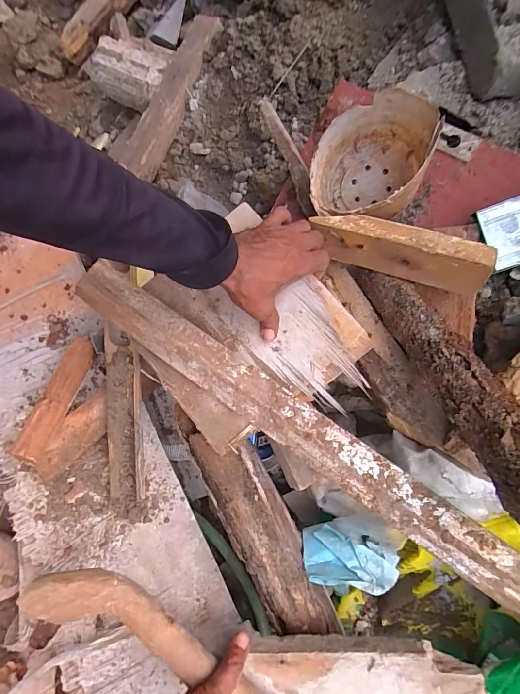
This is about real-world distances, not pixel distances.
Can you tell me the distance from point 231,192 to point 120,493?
0.531 m

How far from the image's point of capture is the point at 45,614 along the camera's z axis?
361mm

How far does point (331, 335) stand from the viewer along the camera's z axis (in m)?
0.430

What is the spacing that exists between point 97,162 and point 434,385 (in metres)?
0.365

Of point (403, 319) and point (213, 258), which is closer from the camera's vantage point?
point (213, 258)

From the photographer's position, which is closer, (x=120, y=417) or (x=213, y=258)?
(x=213, y=258)

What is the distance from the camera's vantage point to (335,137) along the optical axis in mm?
453

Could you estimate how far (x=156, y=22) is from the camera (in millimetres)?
774

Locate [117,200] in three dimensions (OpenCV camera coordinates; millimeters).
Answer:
(-105, -108, 270)

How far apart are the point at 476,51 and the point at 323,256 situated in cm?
32.4

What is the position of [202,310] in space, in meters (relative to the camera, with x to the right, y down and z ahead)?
(-0.071, -0.045, 0.451)

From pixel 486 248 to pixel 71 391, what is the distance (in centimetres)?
56.0

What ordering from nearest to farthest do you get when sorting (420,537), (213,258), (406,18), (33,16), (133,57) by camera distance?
(213,258)
(420,537)
(406,18)
(133,57)
(33,16)

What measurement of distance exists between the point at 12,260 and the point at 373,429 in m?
0.654

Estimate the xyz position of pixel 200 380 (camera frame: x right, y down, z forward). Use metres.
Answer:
(-0.070, 0.039, 0.429)

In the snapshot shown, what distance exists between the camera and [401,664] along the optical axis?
0.358 meters

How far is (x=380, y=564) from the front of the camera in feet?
1.372

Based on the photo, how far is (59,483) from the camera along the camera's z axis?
51.2 centimetres

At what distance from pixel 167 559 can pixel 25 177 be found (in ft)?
1.573

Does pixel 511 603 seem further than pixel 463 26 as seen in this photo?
No

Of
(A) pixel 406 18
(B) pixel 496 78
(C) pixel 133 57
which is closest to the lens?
(B) pixel 496 78

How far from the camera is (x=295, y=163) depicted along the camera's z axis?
519mm

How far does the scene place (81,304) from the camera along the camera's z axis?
2.010ft
